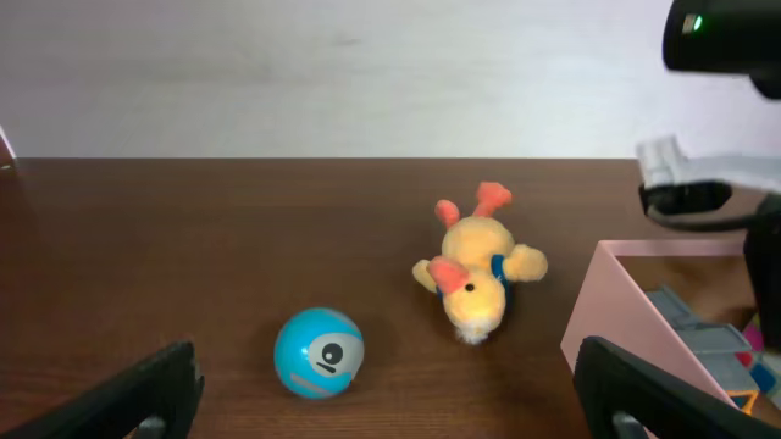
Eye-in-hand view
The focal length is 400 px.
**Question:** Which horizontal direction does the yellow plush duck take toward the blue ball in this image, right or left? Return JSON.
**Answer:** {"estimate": "left"}

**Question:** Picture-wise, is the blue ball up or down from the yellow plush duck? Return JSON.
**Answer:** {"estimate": "down"}

